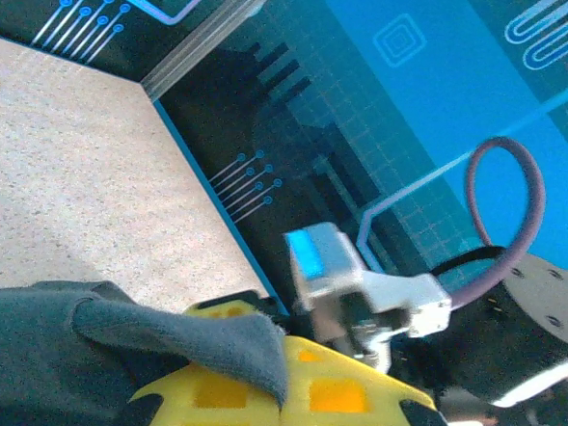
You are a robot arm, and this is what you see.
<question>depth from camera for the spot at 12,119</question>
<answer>around 46 cm</answer>
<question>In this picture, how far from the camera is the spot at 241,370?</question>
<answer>around 7 cm</answer>
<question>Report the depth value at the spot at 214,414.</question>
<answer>around 6 cm</answer>
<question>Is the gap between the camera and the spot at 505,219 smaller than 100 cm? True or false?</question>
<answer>true</answer>
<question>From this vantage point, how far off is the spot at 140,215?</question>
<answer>around 57 cm</answer>
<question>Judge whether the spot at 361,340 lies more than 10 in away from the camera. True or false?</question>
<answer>false</answer>
